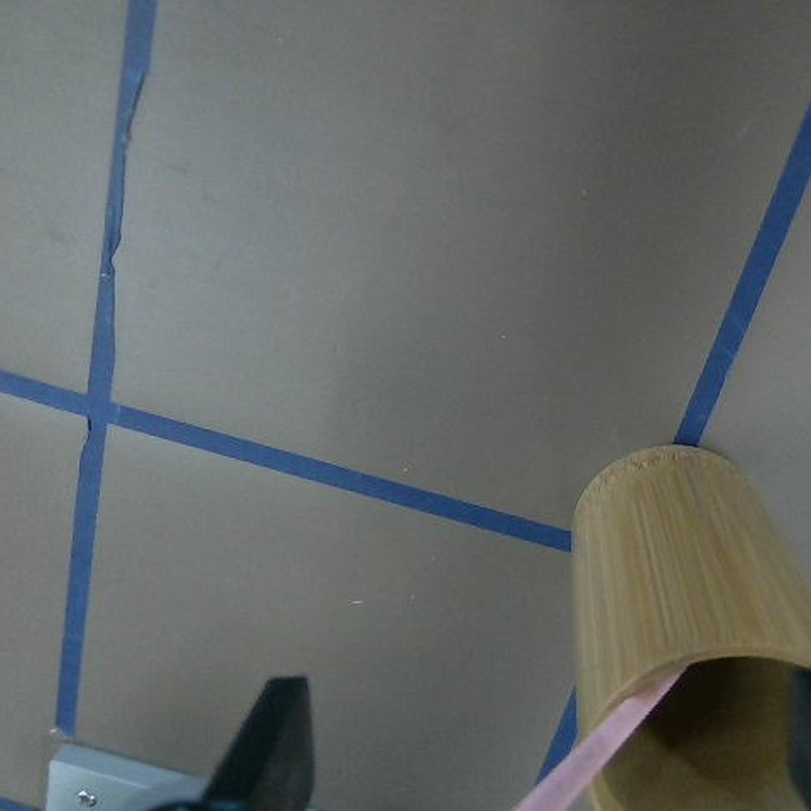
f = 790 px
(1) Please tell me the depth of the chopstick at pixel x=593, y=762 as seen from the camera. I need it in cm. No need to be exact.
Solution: 17 centimeters
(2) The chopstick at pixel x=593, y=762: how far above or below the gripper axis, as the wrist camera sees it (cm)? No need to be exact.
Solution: 2 centimeters down
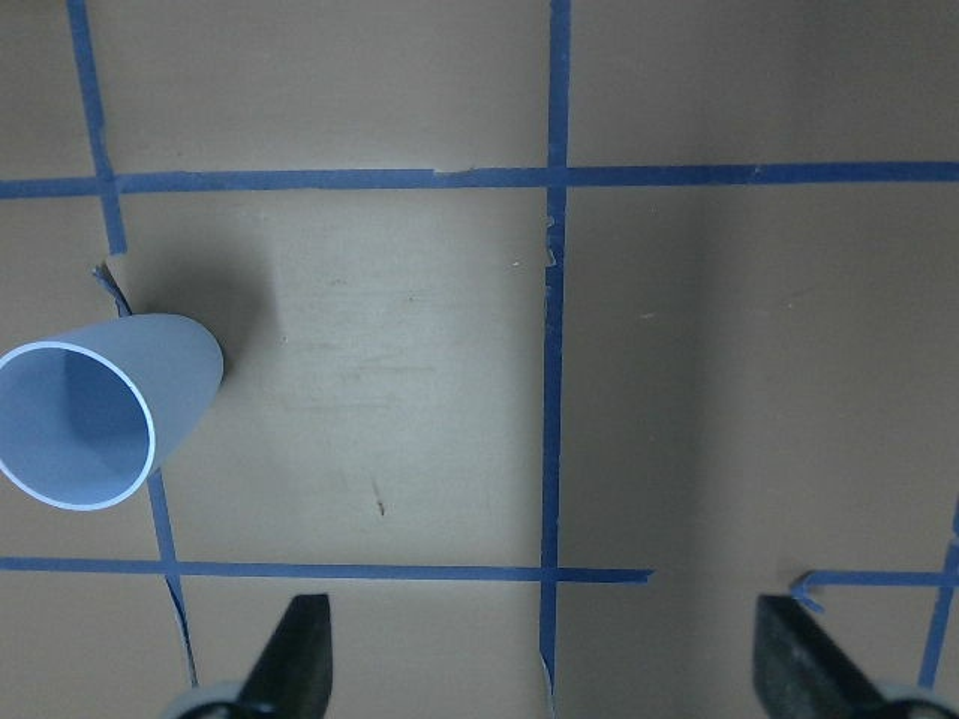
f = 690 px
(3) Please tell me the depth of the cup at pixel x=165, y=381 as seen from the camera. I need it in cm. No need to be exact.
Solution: 32 centimeters
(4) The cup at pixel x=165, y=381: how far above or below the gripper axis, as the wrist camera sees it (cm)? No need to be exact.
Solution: 3 centimeters up
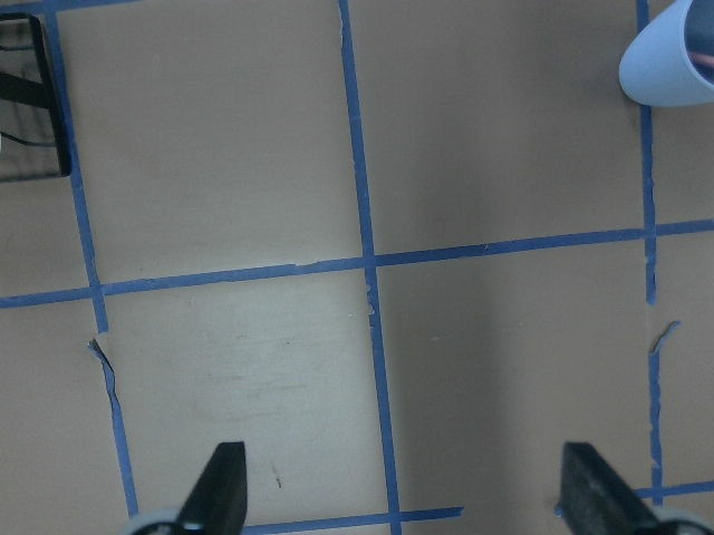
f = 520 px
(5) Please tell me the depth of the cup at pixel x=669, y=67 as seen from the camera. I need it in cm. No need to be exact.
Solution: 34 centimeters
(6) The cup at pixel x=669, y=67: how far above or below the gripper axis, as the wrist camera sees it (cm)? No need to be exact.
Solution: 17 centimeters up
